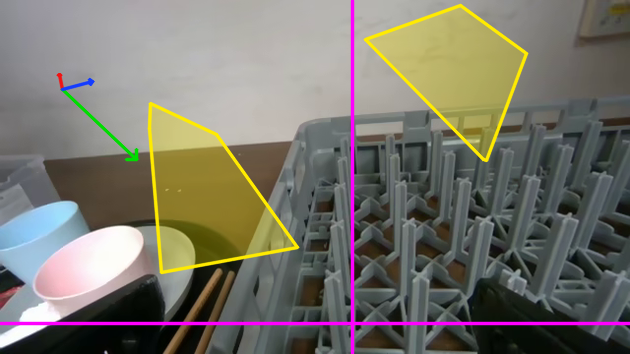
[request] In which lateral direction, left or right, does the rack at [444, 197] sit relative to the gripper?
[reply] right
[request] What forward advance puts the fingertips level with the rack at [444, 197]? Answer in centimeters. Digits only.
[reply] 24.2
